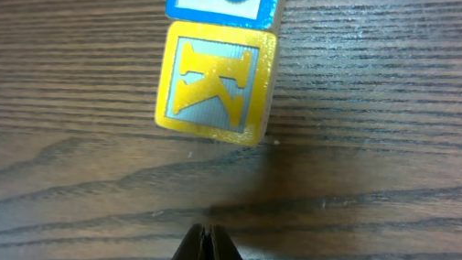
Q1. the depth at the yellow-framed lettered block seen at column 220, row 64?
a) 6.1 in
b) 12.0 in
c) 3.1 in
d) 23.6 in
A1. c

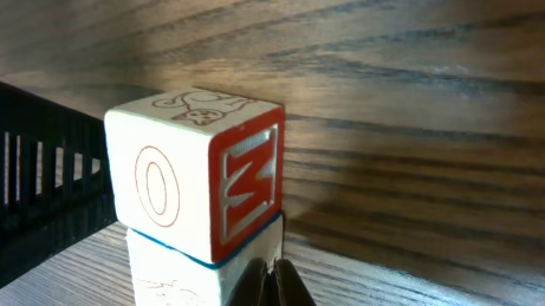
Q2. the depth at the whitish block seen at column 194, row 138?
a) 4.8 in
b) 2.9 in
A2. b

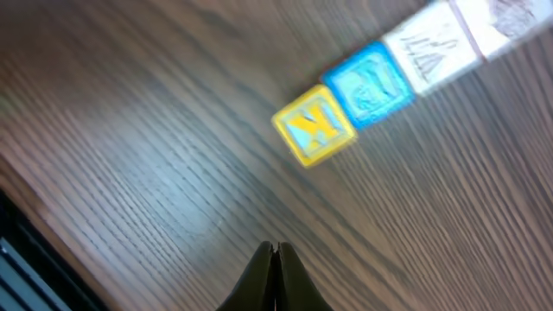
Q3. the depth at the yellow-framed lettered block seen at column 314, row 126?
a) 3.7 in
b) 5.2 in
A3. b

